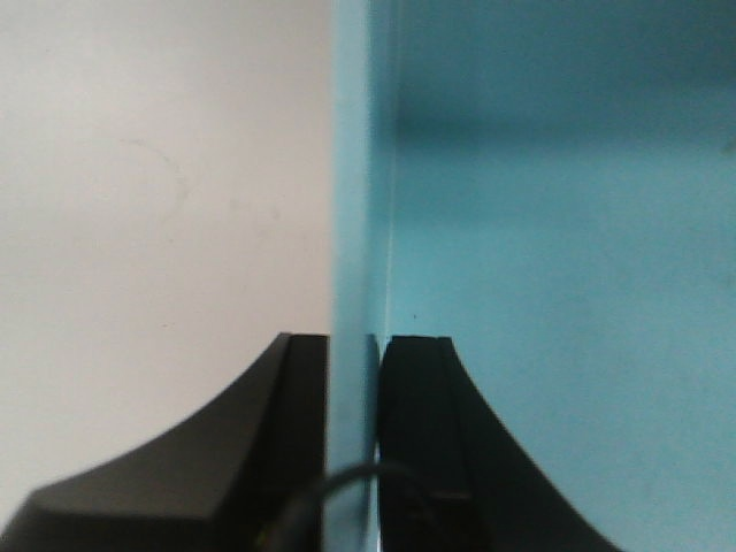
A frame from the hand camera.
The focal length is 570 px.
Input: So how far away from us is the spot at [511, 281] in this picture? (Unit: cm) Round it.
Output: 20 cm.
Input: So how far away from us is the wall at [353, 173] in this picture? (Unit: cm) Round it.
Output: 17 cm.
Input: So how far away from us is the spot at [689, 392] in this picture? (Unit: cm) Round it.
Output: 20 cm.
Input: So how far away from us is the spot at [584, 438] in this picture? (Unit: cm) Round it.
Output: 20 cm.
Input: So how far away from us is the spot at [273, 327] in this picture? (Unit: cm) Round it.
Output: 27 cm.
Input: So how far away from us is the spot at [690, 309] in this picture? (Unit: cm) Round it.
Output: 20 cm.
